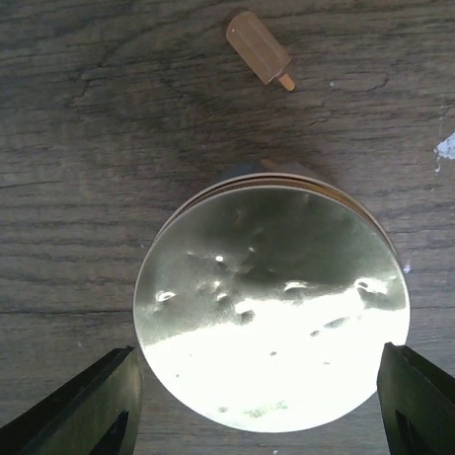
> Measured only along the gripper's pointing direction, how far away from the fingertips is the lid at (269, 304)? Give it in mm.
20
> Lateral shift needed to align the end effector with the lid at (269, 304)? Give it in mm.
right by 3
